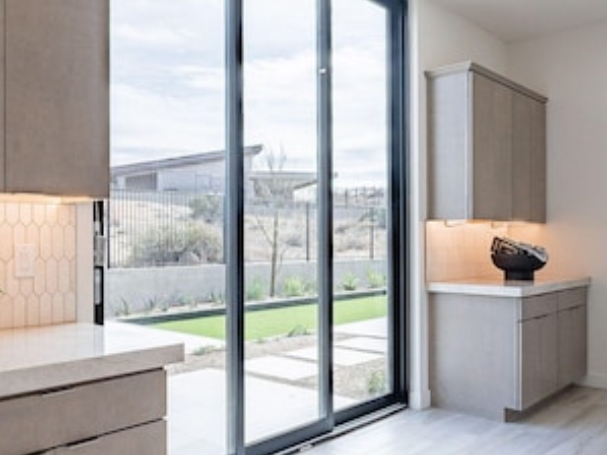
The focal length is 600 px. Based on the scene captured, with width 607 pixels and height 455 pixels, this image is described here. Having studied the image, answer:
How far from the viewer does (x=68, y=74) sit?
1946 mm

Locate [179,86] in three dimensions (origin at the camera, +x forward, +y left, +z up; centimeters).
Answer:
(290, 62, 70)

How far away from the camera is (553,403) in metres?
4.90

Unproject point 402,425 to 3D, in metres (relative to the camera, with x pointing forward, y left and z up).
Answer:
(4.12, -0.63, -1.32)

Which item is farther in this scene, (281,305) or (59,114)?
(281,305)

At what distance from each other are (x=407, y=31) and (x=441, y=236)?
5.18ft

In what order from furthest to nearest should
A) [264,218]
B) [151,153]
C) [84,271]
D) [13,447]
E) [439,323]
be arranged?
[439,323] → [264,218] → [151,153] → [84,271] → [13,447]

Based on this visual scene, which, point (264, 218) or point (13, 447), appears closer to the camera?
point (13, 447)

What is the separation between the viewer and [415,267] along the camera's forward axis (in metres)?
4.57

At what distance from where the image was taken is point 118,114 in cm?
262

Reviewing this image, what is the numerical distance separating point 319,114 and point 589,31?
2.94m

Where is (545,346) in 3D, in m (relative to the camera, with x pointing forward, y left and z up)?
(4.63, -1.69, -0.86)

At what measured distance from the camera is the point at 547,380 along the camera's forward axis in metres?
4.64

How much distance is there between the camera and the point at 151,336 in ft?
6.50

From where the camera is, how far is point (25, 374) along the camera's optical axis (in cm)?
145

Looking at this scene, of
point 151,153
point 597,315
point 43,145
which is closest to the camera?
point 43,145

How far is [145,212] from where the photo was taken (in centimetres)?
272

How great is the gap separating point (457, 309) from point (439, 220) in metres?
0.68

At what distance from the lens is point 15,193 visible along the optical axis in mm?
1832

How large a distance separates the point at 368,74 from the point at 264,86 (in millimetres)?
1236

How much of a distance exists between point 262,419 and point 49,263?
1.73 meters

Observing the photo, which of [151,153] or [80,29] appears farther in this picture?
[151,153]

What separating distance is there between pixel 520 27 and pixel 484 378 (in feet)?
10.00
